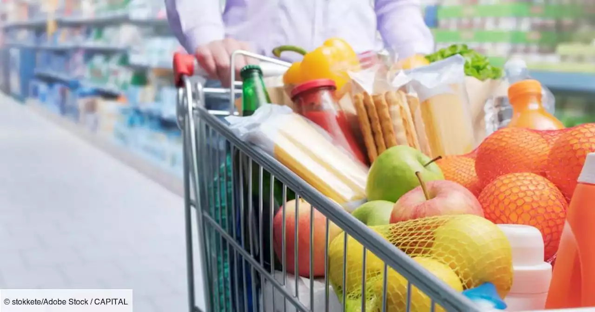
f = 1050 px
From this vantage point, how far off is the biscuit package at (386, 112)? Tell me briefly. The range from the camera to the biscuit package at (386, 112) is 118.6 cm.
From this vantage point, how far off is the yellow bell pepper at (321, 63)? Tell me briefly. The range from the camera to the yellow bell pepper at (321, 63) is 124.7 cm.
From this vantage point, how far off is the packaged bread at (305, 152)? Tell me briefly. The range from the camera to the packaged bread at (305, 152) is 114.0 cm.
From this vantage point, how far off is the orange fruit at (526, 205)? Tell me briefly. The range from the camera to the orange fruit at (526, 205) is 97.2 cm.
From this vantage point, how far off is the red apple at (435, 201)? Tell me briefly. The range from the camera to the red apple at (435, 201) is 95.2 cm.
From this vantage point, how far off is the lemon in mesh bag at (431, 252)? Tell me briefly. The range from the camera to the lemon in mesh bag at (431, 252) is 89.8 cm.
